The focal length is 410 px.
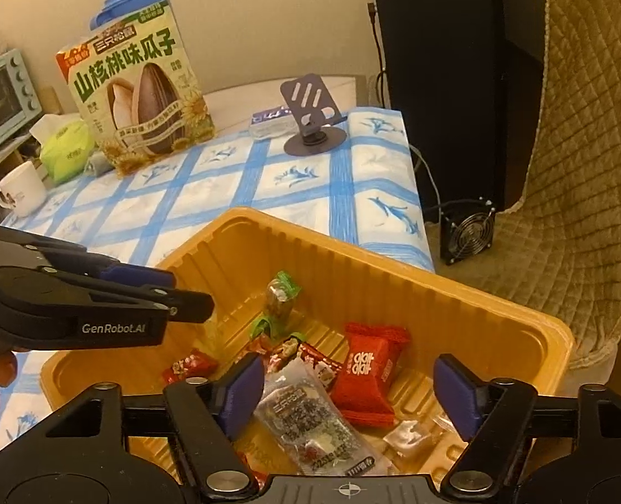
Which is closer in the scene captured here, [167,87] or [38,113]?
[167,87]

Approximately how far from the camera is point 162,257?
16.87 inches

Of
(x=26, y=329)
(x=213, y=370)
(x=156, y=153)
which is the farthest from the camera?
(x=156, y=153)

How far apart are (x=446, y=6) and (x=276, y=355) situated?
33.17 inches

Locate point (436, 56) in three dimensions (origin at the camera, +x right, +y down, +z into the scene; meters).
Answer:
(0.276, -0.447, 0.836)

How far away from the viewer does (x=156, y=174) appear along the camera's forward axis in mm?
610

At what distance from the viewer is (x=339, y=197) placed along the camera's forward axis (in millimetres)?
431

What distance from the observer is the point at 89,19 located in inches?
43.68

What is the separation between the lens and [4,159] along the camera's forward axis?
1073 mm

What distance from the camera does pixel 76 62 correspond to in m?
0.506

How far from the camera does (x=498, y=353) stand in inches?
8.05

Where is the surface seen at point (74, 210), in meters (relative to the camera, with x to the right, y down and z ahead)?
(-0.392, -0.070, 0.605)

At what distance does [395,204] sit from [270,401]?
256 mm

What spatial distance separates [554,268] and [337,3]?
3.042ft

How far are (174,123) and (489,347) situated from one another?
586 mm

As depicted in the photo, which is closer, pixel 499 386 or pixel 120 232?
pixel 499 386

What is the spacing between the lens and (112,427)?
0.070 m
